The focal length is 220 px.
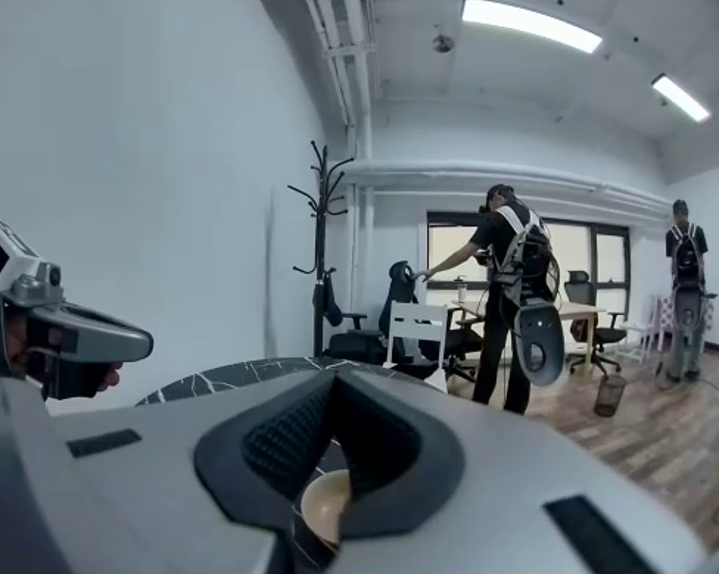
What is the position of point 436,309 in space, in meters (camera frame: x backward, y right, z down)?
(-1.443, 0.511, 0.155)

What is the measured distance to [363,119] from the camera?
200.2 centimetres

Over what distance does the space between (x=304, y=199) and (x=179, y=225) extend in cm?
130.6

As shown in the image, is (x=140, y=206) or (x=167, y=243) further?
(x=167, y=243)

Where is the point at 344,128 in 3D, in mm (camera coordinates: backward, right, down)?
(-2273, -153, -1904)

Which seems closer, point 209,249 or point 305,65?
point 209,249

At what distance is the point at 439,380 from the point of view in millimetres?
1189

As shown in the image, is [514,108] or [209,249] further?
[514,108]

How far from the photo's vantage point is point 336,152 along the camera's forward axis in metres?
2.30

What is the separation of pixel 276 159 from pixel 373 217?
56.87 inches

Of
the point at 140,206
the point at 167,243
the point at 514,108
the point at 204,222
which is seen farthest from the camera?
the point at 514,108

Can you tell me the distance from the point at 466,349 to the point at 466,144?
2203 mm

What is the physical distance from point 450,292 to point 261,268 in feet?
7.33

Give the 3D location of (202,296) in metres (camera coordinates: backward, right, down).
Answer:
(-0.747, -0.613, 0.049)

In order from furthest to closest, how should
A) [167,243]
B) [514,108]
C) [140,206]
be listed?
[514,108], [167,243], [140,206]

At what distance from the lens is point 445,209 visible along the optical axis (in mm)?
2441

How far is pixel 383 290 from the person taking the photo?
2.51 meters

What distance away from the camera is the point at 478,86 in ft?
6.49

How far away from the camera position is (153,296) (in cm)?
52.5

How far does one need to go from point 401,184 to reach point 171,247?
2.34 metres

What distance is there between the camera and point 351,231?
2.33m

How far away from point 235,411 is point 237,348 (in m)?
1.10

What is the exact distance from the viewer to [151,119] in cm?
39.4
